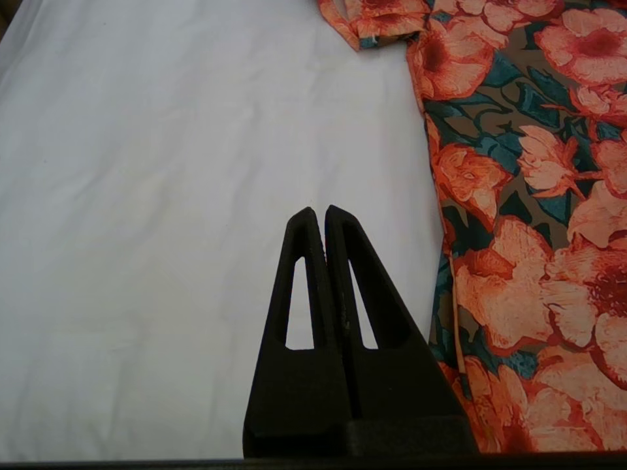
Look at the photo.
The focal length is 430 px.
distance from camera to point (236, 167), in inches? Answer in JSON.
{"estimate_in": 14.2}
Taking 20 inches as the threshold, is point (452, 245) beyond it from the camera? Answer in JSON.
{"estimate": false}
Is it more than 5 inches from the camera to point (220, 314)? Answer in JSON.
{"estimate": true}
Who is nearer to the camera, point (335, 29) or point (449, 217)? Answer in JSON.
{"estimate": "point (449, 217)"}
What depth does the camera see point (69, 387) at, in inches? Answer in JSON.
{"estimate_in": 11.1}
Based on this photo, what's the distance between point (236, 167) and point (335, 29), in inches? Answer in JSON.
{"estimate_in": 8.0}
What's the camera depth reading for point (94, 332), in inches? Answer in JSON.
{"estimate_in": 11.7}
